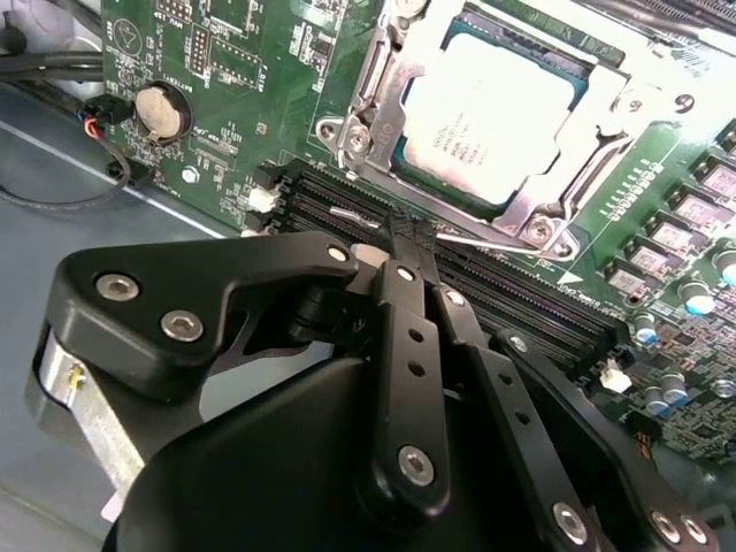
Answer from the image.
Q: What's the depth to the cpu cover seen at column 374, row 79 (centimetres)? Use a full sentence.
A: In this image, the depth of the cpu cover seen at column 374, row 79 is roughly 14.4 centimeters.
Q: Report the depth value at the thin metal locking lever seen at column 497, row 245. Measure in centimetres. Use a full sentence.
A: The depth at the thin metal locking lever seen at column 497, row 245 is 16.5 centimeters.
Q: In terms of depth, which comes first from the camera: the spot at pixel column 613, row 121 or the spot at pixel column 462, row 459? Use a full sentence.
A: Out of the spot at pixel column 613, row 121 and the spot at pixel column 462, row 459, closest to the camera is the spot at pixel column 462, row 459.
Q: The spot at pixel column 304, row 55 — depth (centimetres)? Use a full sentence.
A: The spot at pixel column 304, row 55 is at a depth of 15.2 centimeters.
